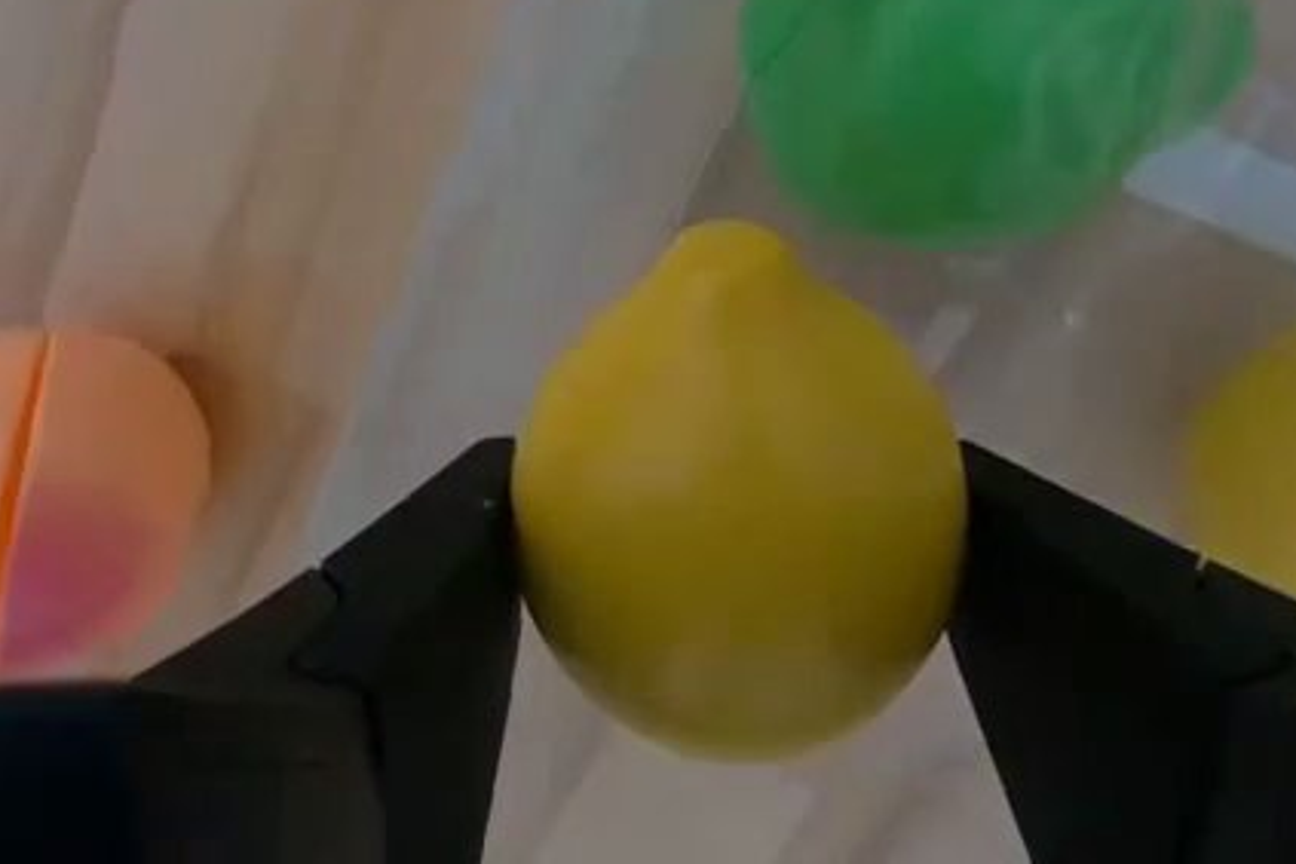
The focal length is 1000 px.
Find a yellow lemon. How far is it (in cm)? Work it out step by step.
Position in the image: (736, 454)
Edges: (575, 348), (906, 679)
Size in pixels = √((906 − 575)² + (679 − 348)²) = 468 px
Actual size ≈ 4.1 cm
Depth = focal length × actual size ÷ size in pixels = 1000 × 4.1 ÷ 468 = 8.8 cm
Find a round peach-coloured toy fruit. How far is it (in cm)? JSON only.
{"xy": [7, 467], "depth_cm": 13.5}
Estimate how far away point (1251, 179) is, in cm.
14.8
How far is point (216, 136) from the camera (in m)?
0.153
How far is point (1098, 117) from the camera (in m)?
0.101
